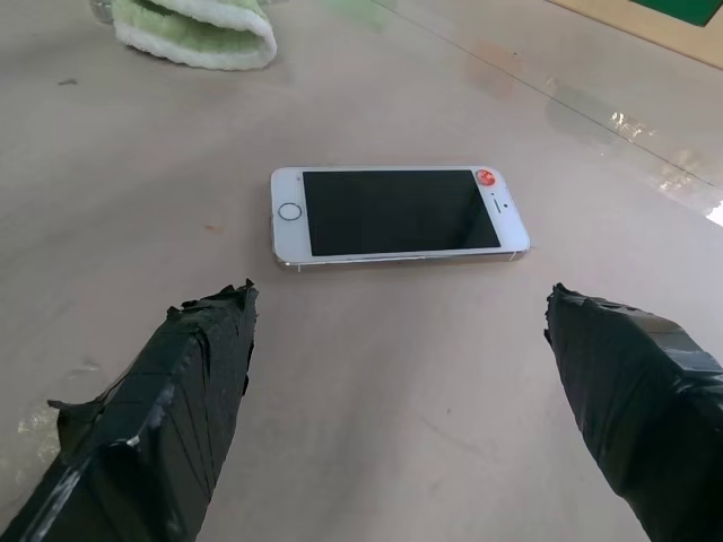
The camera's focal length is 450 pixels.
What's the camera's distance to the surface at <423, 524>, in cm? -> 13.6 centimeters.
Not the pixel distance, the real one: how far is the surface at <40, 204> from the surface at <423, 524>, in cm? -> 19.7 centimeters.
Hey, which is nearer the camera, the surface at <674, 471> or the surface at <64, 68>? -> The surface at <674, 471>.
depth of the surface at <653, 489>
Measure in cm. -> 6.7 centimeters.
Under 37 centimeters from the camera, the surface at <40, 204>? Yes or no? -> Yes.
